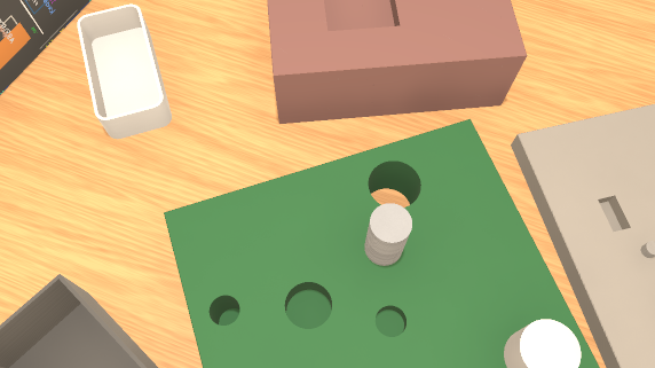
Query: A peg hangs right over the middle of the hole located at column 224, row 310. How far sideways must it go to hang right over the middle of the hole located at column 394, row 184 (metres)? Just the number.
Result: 0.122
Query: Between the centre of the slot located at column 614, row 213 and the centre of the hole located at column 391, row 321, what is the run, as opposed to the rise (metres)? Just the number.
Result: 0.165
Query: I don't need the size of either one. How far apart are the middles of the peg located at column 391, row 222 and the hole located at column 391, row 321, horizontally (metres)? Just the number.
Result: 0.042
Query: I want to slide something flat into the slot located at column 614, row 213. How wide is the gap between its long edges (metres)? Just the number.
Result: 0.012
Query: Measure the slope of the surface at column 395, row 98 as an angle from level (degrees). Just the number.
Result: 90
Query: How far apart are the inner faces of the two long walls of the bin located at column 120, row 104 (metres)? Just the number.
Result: 0.041
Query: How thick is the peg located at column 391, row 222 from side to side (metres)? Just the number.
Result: 0.021
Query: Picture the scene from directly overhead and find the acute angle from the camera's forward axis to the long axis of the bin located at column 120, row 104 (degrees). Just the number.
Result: 20
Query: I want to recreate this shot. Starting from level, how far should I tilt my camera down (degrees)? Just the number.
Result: 65
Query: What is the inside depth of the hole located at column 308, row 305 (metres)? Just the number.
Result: 0.016
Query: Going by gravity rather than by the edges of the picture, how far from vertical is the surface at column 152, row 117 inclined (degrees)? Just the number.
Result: 0
